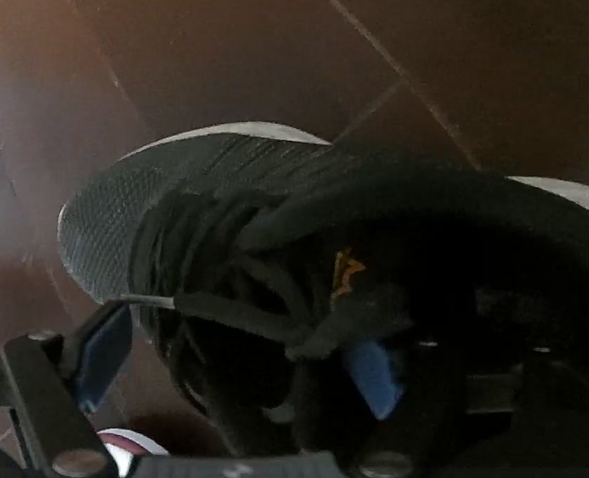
**Question:** What's the depth to the spot at pixel (93, 86) in cm? Format: JSON
**Answer:** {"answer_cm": 32.1}

**Question:** Using depth, how far is the spot at pixel (452, 1) from the spot at pixel (93, 86) in cm? Format: JSON
**Answer:** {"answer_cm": 23.6}

**Question:** The spot at pixel (29, 231) — depth in cm? Format: JSON
**Answer:** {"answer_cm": 36.2}

**Question:** Which is at a greater distance from the camera, the spot at pixel (20, 121) or the spot at pixel (227, 53)? Format: JSON
**Answer:** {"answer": "spot at pixel (20, 121)"}

**Question:** Distance, the spot at pixel (25, 279) to the spot at pixel (29, 231) in cm? Format: JSON
**Answer:** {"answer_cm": 3.9}

**Question:** Is the spot at pixel (93, 58) nearer the camera than the spot at pixel (452, 1), or is it the reverse? Format: JSON
**Answer:** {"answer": "spot at pixel (452, 1)"}

**Question:** What is the distance between the camera and the spot at pixel (25, 279) in cm? Format: JSON
**Answer:** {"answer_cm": 36.8}

**Question:** Taking depth into account, what's the distance between the spot at pixel (93, 58) and the spot at pixel (227, 53) in cm? Format: JSON
**Answer:** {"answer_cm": 11.4}

